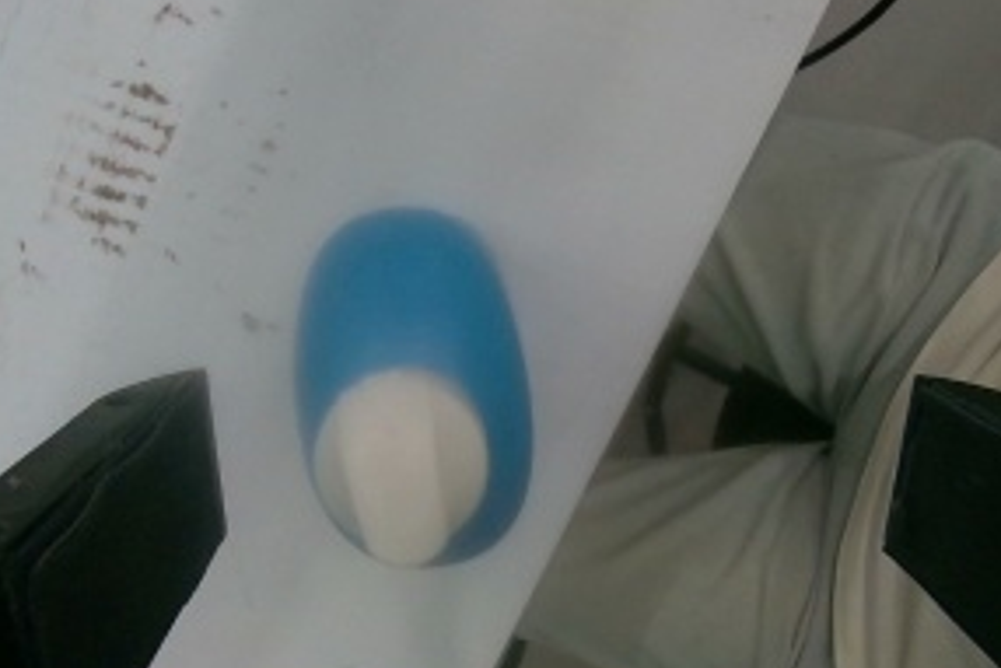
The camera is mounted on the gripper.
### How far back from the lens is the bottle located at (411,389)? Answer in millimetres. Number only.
143

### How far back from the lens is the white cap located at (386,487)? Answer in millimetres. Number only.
138

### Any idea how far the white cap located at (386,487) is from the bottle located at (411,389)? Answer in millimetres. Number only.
19

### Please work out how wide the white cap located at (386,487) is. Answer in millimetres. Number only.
33

